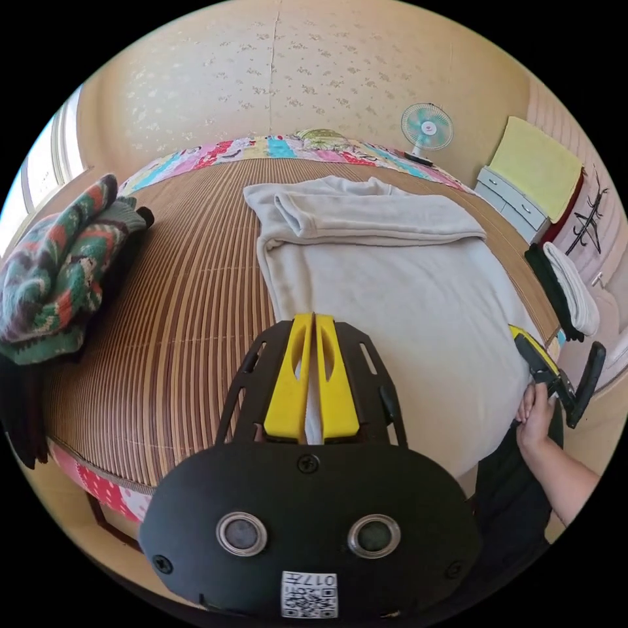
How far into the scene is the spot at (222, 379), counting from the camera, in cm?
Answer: About 15.7 centimeters
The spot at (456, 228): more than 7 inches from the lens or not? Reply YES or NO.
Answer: YES
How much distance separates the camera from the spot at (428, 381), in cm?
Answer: About 17.5 centimeters
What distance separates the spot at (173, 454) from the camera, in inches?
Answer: About 4.4 inches
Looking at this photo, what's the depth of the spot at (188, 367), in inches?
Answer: About 6.2 inches
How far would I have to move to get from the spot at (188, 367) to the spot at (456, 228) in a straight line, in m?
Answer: About 0.514 meters
